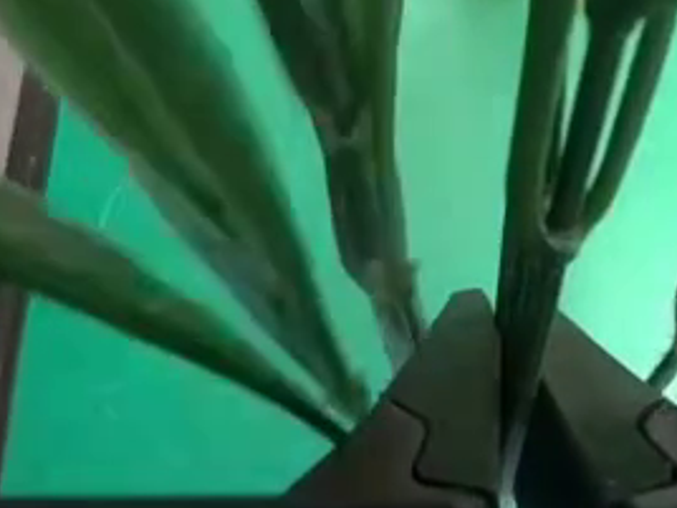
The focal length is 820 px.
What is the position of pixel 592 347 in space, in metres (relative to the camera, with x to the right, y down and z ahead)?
(0.027, 0.010, 0.085)

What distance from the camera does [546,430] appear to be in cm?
7.7

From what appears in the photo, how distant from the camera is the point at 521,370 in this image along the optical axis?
8.4 centimetres

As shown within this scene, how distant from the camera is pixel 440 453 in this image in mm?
65

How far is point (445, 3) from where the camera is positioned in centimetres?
38.3

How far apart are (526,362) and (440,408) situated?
0.051ft

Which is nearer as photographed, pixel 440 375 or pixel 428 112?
pixel 440 375

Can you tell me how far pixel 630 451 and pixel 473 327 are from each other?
30mm

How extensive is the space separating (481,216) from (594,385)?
25.7cm

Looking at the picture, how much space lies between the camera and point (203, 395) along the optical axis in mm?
310

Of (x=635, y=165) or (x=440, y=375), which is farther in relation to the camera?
(x=635, y=165)

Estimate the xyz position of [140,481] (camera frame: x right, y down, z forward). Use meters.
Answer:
(-0.068, 0.079, 0.298)

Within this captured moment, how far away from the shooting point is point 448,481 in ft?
0.200

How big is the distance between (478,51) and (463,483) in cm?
33.1

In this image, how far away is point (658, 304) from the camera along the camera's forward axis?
0.981 ft

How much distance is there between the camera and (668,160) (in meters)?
0.326

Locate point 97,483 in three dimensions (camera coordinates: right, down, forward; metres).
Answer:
(-0.083, 0.080, 0.301)

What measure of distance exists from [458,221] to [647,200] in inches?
3.05

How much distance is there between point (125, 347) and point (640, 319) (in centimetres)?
19.6

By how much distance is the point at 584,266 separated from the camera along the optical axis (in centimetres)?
31.2
